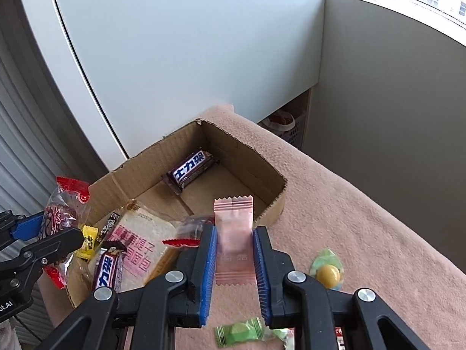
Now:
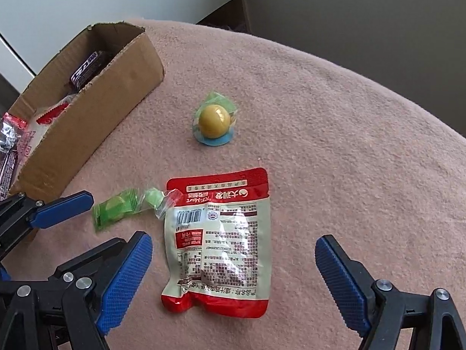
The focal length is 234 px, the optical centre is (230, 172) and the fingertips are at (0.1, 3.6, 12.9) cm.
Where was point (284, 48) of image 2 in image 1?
[377, 208]
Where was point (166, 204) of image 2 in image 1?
[288, 336]
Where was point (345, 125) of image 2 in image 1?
[405, 284]
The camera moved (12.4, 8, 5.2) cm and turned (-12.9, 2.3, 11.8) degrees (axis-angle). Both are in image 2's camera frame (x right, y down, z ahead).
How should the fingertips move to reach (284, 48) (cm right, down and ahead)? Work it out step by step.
In image 1: (377, 208)
Lens distortion: too large to triangulate
Estimated depth: about 21.7 cm
Right of the camera: about 5.7 cm
Down from the camera: about -13.2 cm
From the fingertips = (right, down, depth) - fingertips = (5.7, -13.2, 21.7) - (0.1, 3.6, 12.9) = (5.6, -16.8, 8.8) cm
Would the fingertips close on that exact spot? no
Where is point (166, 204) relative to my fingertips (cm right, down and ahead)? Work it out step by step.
In image 1: (288, 336)
Lens distortion: too large to triangulate
Estimated depth: about 16.0 cm
Right of the camera = (x - centre x) * depth / focal length = (166 - 230) * 16.0 / 234 = -4.4 cm
Down from the camera = (y - centre y) * depth / focal length = (204 - 172) * 16.0 / 234 = 2.2 cm
From the fingertips = (right, down, depth) - fingertips = (-4.4, 2.2, 16.0) - (0.1, 3.6, 12.9) = (-4.5, -1.4, 3.1) cm
Would the fingertips close on that exact spot? no
